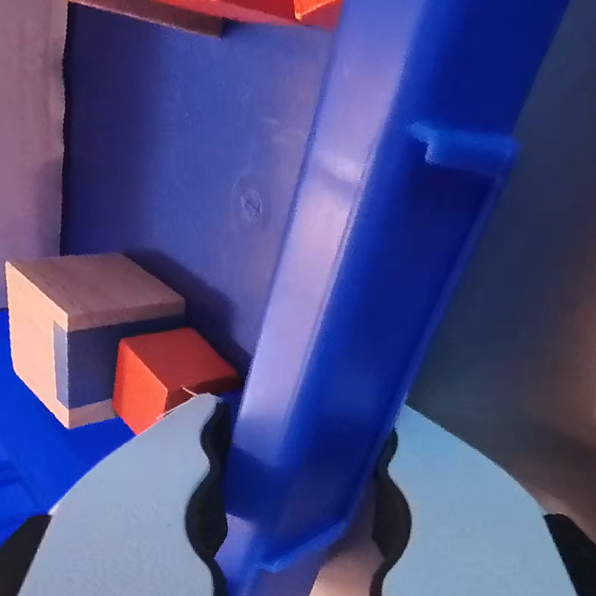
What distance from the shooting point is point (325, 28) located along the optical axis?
0.453 feet

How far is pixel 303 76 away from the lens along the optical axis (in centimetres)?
14.5

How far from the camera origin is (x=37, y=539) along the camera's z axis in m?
0.082

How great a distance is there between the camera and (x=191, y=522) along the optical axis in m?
0.086

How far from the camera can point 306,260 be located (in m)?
0.090

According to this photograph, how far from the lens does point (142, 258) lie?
7.98 inches

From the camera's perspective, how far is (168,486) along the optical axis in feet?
0.310
